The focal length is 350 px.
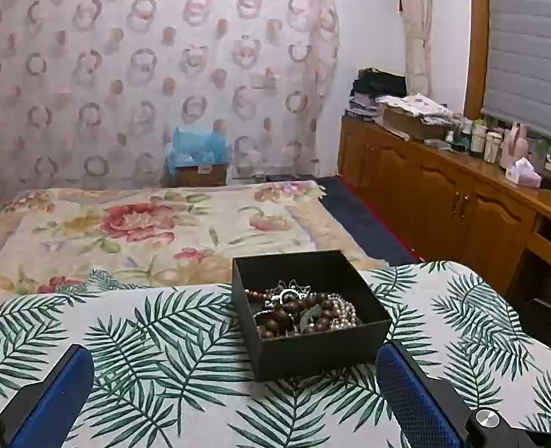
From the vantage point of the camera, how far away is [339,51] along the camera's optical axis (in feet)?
7.034

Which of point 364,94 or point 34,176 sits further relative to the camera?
point 364,94

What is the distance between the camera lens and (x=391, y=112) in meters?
1.880

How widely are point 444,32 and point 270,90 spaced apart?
1211mm

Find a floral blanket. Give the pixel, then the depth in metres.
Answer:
[151, 229], 1.133 metres

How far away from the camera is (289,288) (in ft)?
1.318

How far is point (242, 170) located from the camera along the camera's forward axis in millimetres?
2267

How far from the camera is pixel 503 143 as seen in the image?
1.467m

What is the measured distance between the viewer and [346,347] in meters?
0.304

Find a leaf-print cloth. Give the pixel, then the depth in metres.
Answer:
(179, 430), 0.240 metres

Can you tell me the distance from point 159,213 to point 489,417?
127.1 centimetres

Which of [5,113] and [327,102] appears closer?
[5,113]

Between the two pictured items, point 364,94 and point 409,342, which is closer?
point 409,342

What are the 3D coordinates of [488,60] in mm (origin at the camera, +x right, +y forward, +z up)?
(1265, 1623, 959)

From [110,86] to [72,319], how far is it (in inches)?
73.25

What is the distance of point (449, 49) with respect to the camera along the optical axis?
71.38 inches

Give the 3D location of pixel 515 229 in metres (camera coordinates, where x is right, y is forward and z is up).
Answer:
(0.967, 1.174, -0.003)

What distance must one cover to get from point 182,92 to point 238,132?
1.423ft

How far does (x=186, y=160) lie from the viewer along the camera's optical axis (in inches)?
79.23

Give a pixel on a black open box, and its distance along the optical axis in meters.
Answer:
(314, 347), 0.289 meters
